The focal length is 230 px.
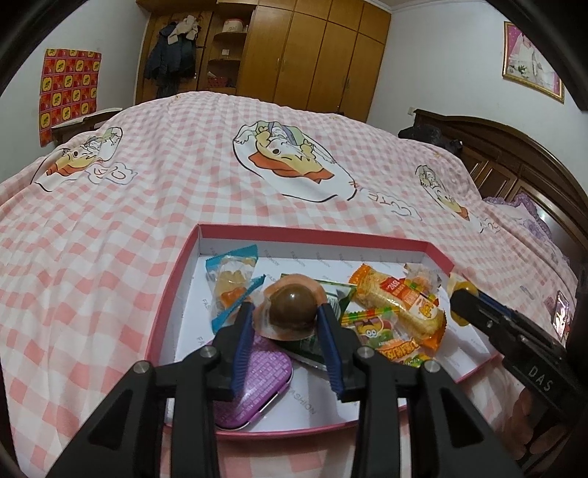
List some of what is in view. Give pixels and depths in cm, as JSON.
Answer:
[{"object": "brown dome-shaped jelly cup", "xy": [292, 309], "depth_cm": 11.3}, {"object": "purple case", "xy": [257, 371], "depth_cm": 10.6}, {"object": "shallow pink-rimmed box", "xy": [312, 235], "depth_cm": 22.4}, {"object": "orange wafer packet", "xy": [398, 302], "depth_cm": 16.1}, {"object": "pink checked bedcover", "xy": [147, 191], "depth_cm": 26.6}, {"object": "blue-edged gummy packet", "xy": [231, 283], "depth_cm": 15.2}]

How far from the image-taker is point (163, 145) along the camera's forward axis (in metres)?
0.360

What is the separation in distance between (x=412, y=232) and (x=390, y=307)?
9.20 inches

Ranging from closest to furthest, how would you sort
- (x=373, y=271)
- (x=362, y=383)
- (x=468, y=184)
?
(x=362, y=383), (x=373, y=271), (x=468, y=184)

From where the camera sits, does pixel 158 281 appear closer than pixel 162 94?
Yes

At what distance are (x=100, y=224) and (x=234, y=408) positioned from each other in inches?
9.04

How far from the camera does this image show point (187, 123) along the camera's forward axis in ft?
1.427

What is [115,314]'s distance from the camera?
11.6 centimetres

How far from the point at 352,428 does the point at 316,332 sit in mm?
63

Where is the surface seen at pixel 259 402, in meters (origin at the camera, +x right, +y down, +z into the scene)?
(-0.012, 0.074, 0.092)

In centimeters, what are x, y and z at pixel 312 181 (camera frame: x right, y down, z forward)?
(4.8, -11.7, 36.6)

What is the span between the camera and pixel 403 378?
64 mm

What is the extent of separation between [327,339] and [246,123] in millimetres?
553

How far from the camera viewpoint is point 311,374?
0.123 metres

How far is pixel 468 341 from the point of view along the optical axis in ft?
0.520

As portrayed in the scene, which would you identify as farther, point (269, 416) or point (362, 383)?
point (269, 416)

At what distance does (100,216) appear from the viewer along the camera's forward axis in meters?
0.197

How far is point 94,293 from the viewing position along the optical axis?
121mm
